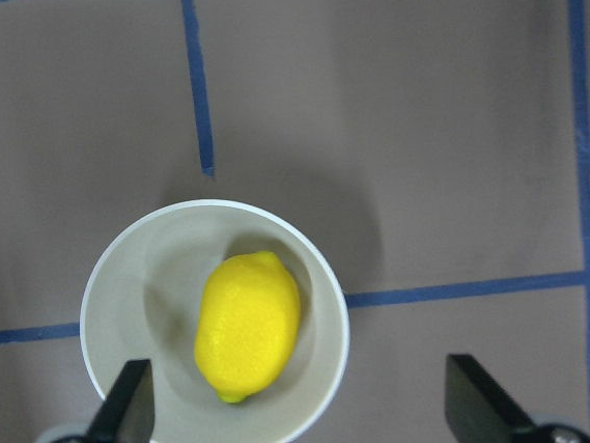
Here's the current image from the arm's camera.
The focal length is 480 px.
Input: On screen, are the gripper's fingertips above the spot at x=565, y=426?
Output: yes
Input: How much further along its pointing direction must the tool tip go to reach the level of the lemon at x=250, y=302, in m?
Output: 0.129 m
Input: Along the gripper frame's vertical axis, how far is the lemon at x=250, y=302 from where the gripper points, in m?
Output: 0.020 m down
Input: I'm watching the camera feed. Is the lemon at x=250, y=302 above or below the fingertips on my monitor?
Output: above
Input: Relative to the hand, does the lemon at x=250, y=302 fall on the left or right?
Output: left
